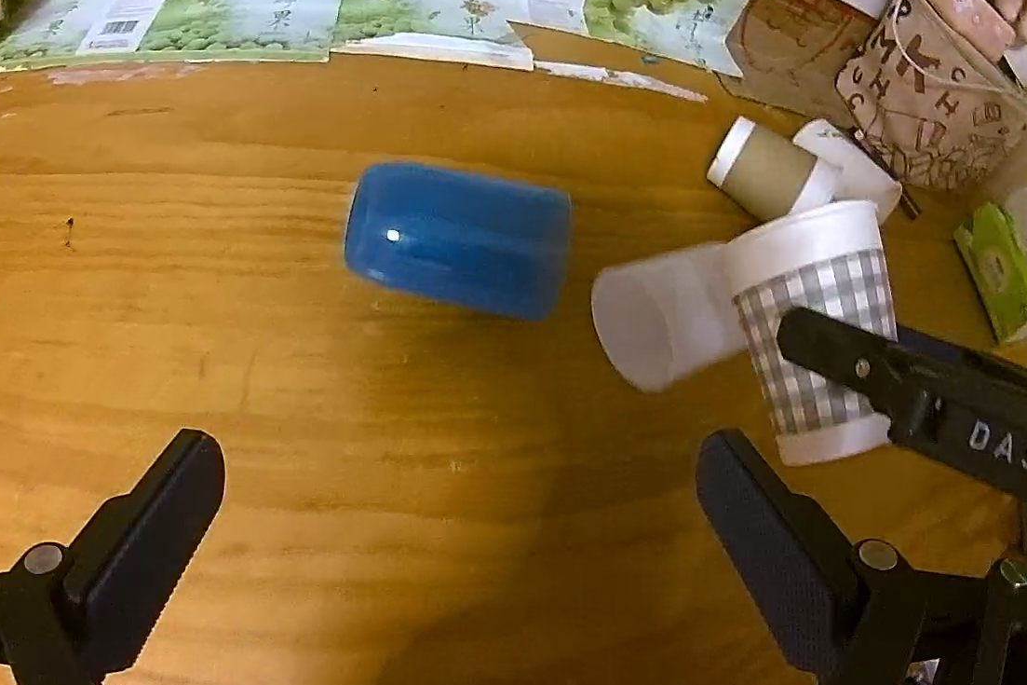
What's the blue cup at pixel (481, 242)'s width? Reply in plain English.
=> Something like 6.1 cm.
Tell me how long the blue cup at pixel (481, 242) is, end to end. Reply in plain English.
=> I'd put the blue cup at pixel (481, 242) at 9.9 cm.
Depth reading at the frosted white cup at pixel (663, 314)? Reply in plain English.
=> Its depth is about 24.9 cm.
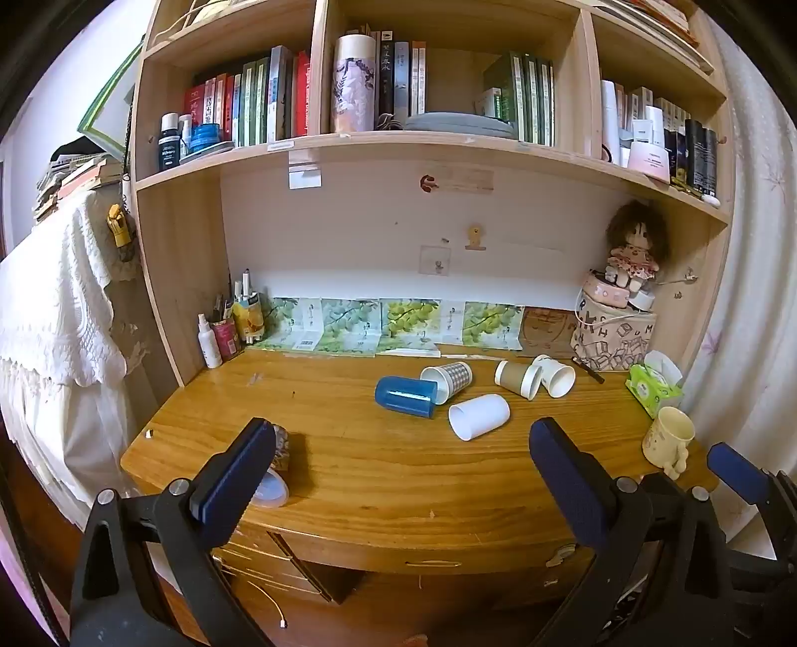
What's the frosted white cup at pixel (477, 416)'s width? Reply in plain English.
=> Something like 6.0 cm.
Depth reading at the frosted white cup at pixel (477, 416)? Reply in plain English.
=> Its depth is about 46.3 cm.
